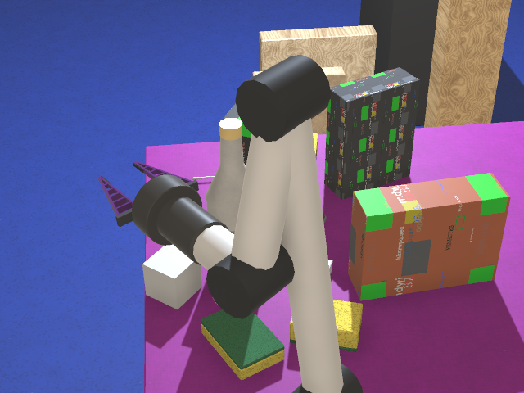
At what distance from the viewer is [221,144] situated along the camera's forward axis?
1132mm

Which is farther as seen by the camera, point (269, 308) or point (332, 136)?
point (332, 136)

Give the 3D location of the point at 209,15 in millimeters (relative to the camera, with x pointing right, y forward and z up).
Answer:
(-271, 4344, 925)

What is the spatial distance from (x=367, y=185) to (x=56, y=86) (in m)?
2.54

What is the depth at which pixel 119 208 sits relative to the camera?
96.4 centimetres

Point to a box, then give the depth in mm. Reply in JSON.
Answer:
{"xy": [426, 235], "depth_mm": 1229}

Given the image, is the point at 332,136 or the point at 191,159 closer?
the point at 332,136

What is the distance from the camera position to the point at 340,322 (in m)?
1.19

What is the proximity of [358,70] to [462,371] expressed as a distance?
8.031 ft

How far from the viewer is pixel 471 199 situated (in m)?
1.22

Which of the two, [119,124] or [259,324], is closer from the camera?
[259,324]

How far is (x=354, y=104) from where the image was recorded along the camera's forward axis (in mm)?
1385

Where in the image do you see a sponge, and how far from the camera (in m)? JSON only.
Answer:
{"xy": [242, 342], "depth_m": 1.174}

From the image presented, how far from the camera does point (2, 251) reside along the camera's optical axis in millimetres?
2809

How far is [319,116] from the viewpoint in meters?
3.00

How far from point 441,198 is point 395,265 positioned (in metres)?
0.12

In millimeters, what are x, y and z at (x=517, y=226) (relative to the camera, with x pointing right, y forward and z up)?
(428, 1424, -50)

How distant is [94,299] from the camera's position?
102.96 inches

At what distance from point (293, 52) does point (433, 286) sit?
2237 millimetres
